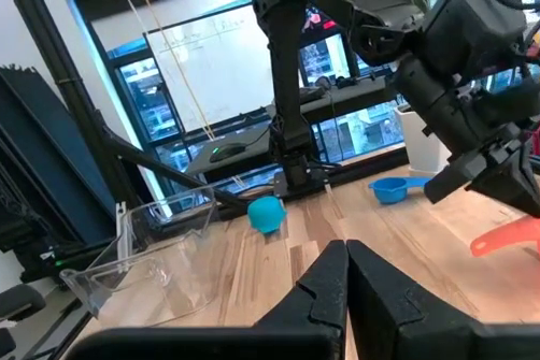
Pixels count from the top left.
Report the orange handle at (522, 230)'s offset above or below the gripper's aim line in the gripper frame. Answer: Down by 9.8 centimeters
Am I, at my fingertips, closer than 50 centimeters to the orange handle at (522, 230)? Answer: Yes
